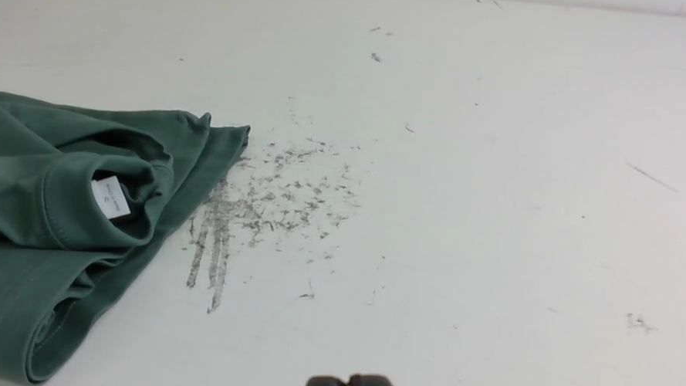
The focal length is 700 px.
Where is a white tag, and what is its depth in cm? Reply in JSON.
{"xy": [110, 197], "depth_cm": 34.4}
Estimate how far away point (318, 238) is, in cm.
39.1
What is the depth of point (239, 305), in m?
0.34
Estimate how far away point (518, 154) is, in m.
0.48
